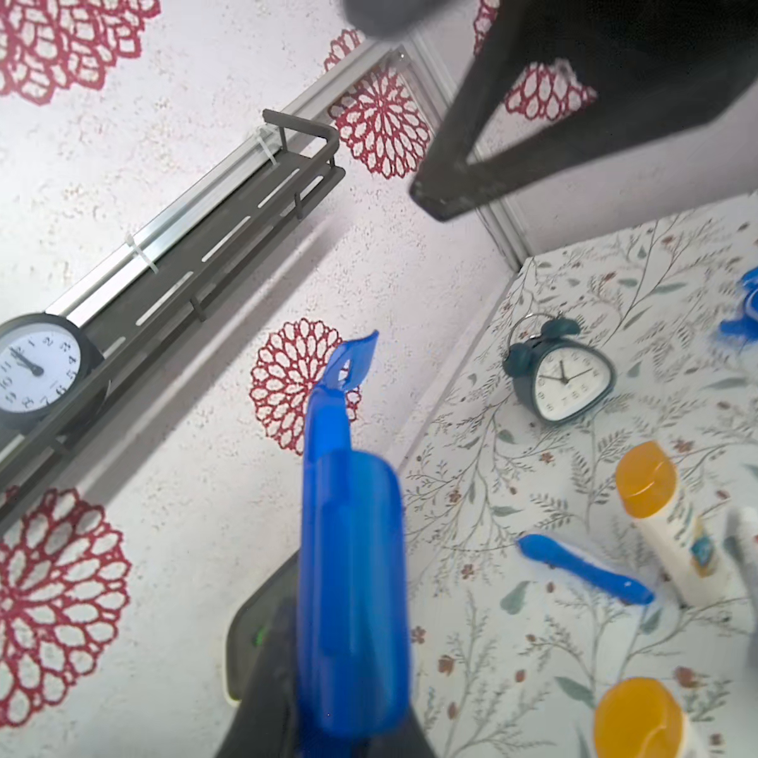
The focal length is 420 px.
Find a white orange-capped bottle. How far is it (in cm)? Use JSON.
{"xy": [660, 509], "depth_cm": 25.2}
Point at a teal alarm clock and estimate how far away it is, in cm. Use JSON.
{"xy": [563, 374], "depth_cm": 43.3}
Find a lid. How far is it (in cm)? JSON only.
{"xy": [638, 717], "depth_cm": 19.1}
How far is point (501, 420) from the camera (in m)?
0.542
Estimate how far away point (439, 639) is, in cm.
39.7
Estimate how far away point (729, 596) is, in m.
0.285
